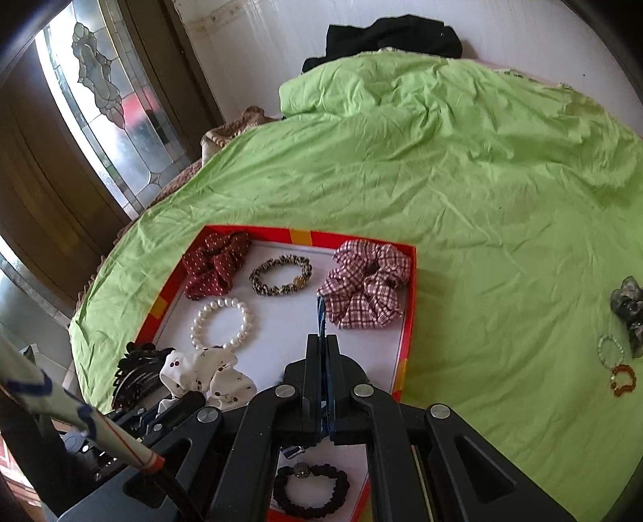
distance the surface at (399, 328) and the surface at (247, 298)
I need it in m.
About 0.154 metres, straight-line.

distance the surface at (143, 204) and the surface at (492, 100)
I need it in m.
About 1.103 metres, straight-line.

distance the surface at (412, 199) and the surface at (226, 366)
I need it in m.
About 0.295 metres, straight-line.

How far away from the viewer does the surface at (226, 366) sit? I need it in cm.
Somewhere near 16.4 centimetres.

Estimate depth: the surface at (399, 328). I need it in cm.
Looks like 20.7 centimetres.

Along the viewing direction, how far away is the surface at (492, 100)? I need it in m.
About 0.264 metres.

